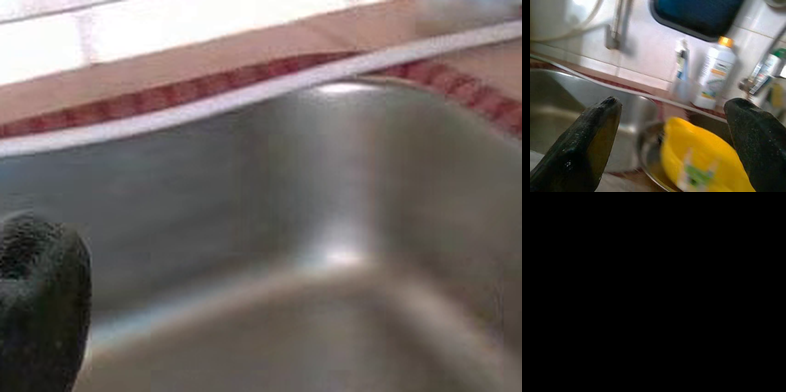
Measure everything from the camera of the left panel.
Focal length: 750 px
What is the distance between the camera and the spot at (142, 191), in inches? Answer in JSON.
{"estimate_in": 16.7}
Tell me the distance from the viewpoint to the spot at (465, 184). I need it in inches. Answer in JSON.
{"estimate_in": 15.7}
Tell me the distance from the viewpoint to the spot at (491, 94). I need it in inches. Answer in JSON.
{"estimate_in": 15.2}
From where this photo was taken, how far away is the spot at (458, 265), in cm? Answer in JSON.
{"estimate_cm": 42.2}
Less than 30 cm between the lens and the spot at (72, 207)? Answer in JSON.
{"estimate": false}
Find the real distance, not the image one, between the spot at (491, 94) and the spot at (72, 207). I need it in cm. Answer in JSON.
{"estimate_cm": 23.2}
